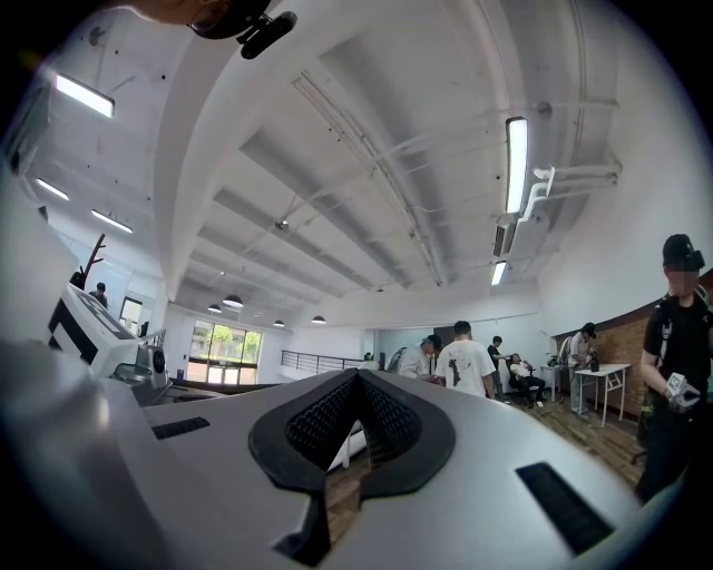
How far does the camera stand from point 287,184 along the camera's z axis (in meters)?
2.129

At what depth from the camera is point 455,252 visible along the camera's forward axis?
362.1 cm

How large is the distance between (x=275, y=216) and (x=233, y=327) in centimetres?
515.6

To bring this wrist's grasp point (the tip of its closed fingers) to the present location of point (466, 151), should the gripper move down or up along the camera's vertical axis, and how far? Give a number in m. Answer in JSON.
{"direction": "up", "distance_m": 1.736}

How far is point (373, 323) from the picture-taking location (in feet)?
18.951

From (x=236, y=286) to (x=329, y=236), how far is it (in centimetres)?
427.6

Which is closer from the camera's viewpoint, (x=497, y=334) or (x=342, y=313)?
(x=497, y=334)

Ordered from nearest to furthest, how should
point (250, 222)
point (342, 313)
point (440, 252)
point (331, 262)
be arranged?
point (250, 222) < point (440, 252) < point (331, 262) < point (342, 313)

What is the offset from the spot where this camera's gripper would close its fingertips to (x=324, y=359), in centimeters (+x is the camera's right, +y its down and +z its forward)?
(-122.1, 258.0, 578.2)

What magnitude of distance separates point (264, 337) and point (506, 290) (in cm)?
855.6

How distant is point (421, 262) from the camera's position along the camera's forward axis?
14.135 feet

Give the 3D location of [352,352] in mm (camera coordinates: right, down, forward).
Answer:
(-184, 2260, 5674)

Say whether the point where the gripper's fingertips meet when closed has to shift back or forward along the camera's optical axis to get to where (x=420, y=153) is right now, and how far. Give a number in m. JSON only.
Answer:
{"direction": "forward", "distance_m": 1.575}

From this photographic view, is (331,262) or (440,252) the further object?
(331,262)

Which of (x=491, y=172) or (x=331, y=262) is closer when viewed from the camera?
(x=491, y=172)

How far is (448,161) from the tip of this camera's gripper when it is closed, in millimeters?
2610

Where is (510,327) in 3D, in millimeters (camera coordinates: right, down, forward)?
(4213, 1094, 3607)

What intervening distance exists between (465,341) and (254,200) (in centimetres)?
377.0

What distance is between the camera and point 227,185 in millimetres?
2107

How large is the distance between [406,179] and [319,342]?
19.432ft

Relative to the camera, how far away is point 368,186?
230.3 cm

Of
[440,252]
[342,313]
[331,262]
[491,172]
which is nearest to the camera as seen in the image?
[491,172]

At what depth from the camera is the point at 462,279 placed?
4.819 meters

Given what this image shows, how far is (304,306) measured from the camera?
7245 mm

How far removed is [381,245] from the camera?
380.9cm

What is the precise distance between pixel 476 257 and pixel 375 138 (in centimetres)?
363.4

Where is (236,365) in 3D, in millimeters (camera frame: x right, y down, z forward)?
(-4728, 3032, 5371)
